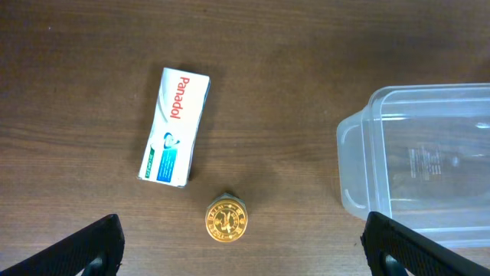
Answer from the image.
straight-line distance the white Panadol box at (184, 85) to the gold-lidded jar at (227, 217): 14.4cm
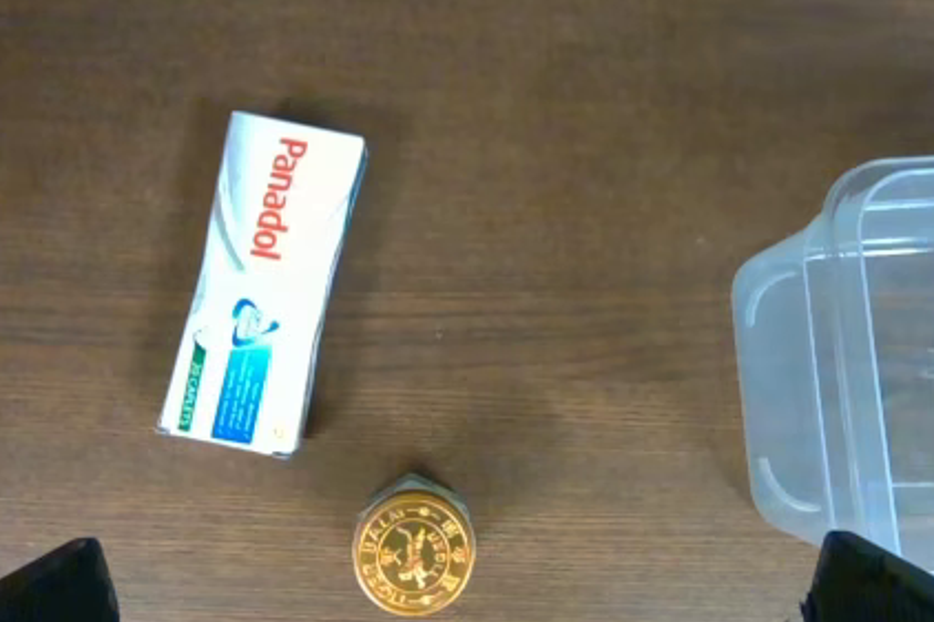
straight-line distance the gold-lidded jar at (414, 541) to the white Panadol box at (293, 164): 14.2cm
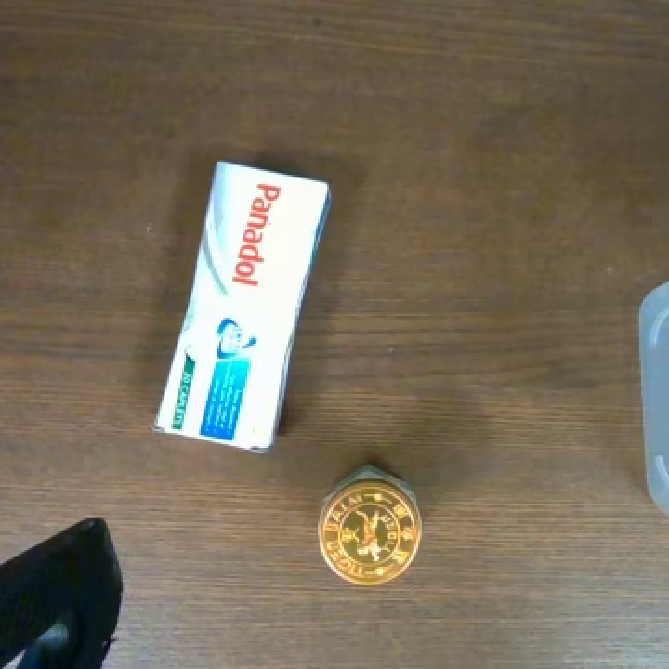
straight-line distance the gold-lidded jar at (370, 521) to the white Panadol box at (268, 205): 14.2cm
